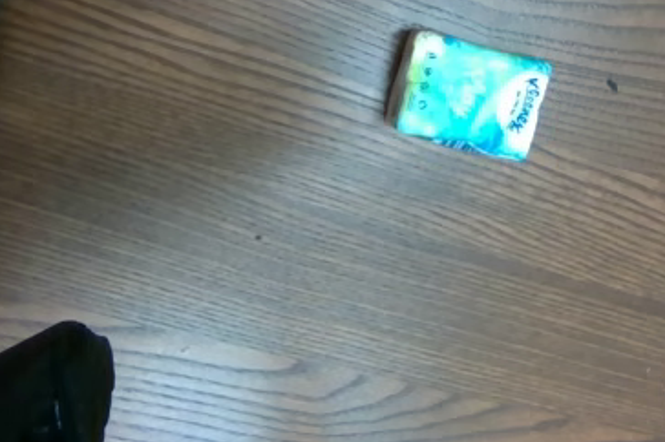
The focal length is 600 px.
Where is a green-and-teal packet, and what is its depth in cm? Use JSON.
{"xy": [466, 90], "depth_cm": 29.8}
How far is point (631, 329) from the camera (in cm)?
38.0
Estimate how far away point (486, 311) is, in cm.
35.8
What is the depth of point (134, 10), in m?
0.290
